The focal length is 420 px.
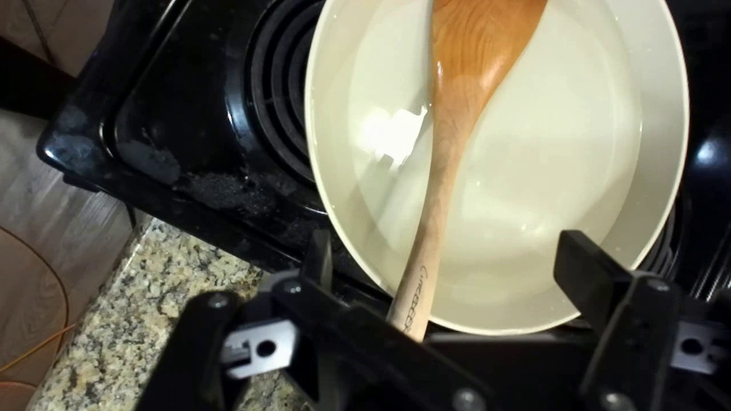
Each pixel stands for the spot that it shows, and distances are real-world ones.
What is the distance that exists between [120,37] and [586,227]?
35.5cm

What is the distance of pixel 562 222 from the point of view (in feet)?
1.111

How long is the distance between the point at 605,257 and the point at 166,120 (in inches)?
10.06

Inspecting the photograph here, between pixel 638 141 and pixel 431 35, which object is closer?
pixel 431 35

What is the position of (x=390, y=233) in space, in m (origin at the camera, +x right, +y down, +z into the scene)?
(0.016, 0.019, 0.300)

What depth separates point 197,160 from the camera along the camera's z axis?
0.906 ft

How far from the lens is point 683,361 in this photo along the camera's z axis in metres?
0.113

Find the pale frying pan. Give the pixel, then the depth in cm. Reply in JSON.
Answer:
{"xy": [674, 114], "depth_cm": 31.8}

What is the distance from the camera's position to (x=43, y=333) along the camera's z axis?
1.040m

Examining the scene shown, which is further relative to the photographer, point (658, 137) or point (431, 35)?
point (658, 137)

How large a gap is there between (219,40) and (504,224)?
24.5cm

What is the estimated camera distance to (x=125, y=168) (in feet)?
0.855

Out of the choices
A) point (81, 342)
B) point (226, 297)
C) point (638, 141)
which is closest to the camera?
point (226, 297)

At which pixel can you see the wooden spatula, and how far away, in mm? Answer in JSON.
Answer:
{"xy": [442, 171], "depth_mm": 263}

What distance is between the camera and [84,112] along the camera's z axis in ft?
0.813

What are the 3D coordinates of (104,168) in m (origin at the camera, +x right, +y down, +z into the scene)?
(-0.160, -0.023, 0.253)

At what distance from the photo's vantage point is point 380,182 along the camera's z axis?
0.970 ft

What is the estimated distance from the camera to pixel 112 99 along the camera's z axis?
0.828ft
